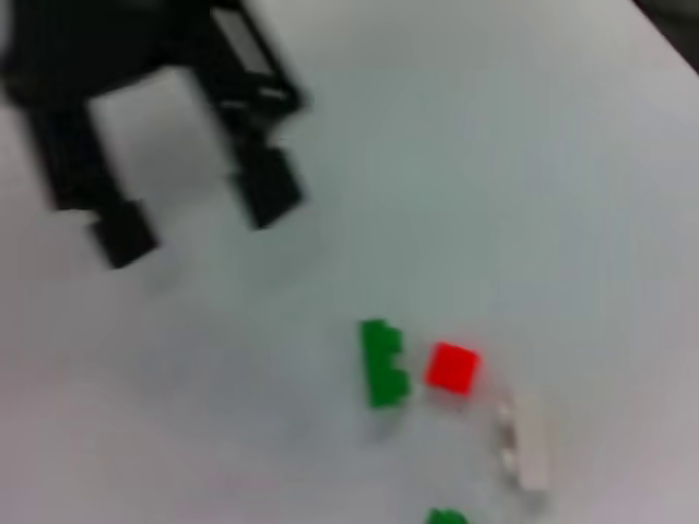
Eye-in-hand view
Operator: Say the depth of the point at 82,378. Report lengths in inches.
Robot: Around 10.9 inches.
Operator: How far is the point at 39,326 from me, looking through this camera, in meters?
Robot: Around 0.287 meters.
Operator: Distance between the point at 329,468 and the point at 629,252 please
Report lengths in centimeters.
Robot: Around 13.3 centimeters.
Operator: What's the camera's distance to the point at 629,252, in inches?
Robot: Around 9.4 inches.
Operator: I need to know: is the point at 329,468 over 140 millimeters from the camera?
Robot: Yes.
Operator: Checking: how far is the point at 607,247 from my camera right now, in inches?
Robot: Around 9.5 inches.
